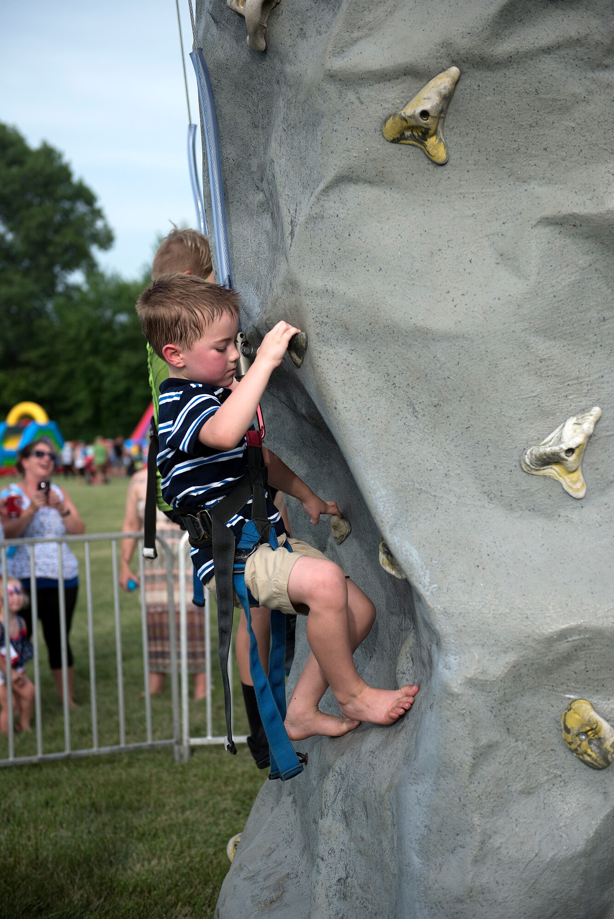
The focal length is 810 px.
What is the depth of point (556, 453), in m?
2.037
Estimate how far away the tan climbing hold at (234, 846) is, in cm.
356.2
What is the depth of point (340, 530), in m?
2.799
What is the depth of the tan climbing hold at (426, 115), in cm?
207.0
